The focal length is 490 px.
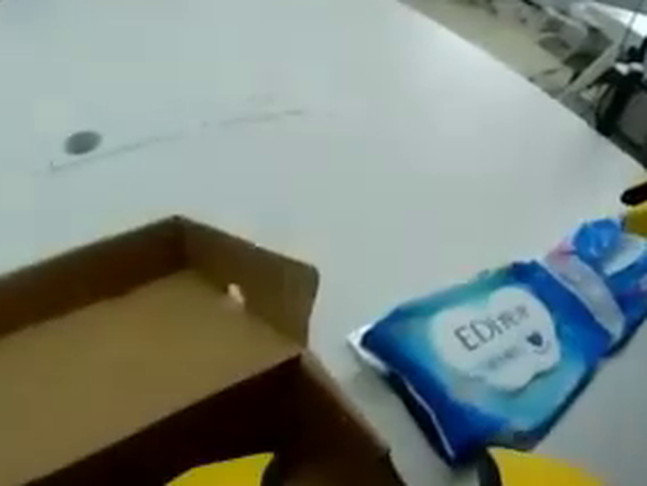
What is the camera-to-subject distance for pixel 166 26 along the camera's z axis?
2.189 feet

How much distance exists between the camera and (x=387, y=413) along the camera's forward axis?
0.983 ft

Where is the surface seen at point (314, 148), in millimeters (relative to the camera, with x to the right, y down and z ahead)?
(-10, -97, 495)

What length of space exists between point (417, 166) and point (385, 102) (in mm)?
135

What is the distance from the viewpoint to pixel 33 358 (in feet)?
0.799

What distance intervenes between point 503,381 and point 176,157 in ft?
1.140

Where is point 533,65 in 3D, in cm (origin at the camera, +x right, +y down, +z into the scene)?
(146.1, -127.3, 306.1)

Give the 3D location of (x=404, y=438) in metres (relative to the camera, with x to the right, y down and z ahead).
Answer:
(0.049, 0.125, 0.288)

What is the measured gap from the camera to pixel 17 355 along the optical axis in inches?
9.75

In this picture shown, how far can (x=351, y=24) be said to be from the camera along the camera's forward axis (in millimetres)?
786

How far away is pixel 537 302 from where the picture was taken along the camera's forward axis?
348mm

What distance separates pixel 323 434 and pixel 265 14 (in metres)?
0.715

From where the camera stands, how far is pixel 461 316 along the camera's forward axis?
31.9 cm

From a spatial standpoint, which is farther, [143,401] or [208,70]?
[208,70]

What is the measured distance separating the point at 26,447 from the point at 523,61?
357.3 cm

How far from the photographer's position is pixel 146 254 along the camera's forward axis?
320 mm

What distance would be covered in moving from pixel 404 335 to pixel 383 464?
0.366 ft

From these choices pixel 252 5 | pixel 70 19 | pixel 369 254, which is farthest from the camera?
pixel 252 5

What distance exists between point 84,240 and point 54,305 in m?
0.084

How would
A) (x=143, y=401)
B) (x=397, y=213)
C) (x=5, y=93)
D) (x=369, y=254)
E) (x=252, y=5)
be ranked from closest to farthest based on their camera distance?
(x=143, y=401) < (x=369, y=254) < (x=397, y=213) < (x=5, y=93) < (x=252, y=5)

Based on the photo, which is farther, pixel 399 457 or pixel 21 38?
pixel 21 38

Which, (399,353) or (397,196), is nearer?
(399,353)

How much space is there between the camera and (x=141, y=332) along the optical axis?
0.859 feet
